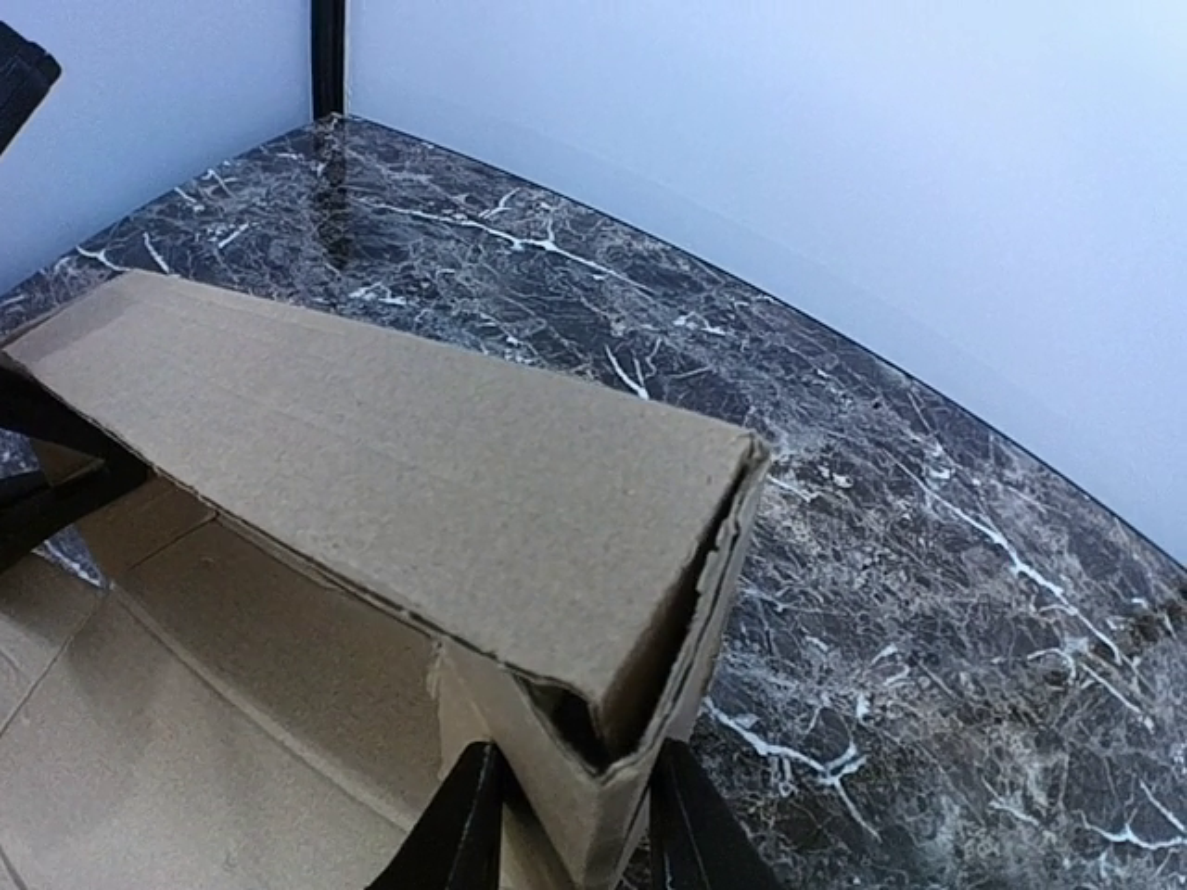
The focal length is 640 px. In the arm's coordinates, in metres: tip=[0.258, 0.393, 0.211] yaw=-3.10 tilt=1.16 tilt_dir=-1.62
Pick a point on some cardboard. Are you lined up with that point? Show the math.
Cardboard: at (401, 547)
Where the gripper would land if lowered straight down: (578, 769)
Error right in the picture ~ -0.029 m
Error up in the picture ~ 0.022 m
Picture right, in the arm's axes = (cos(yaw), sin(yaw)) = (cos(-3.10), sin(-3.10)) = (-0.999, -0.042)
Picture up, in the arm's axes = (-sin(yaw), cos(yaw)) = (0.042, -0.999)
Move = error right * picture right + error up * picture up = -0.029 * (-0.999, -0.042) + 0.022 * (0.042, -0.999) = (0.030, -0.021) m
Target = tip + move = (0.258, 0.393) + (0.030, -0.021) = (0.288, 0.372) m
Distance to move = sqrt(0.030**2 + (-0.021)**2) = 0.037 m
Lined up (within 0.02 m)? 0.037 >= 0.02, so no
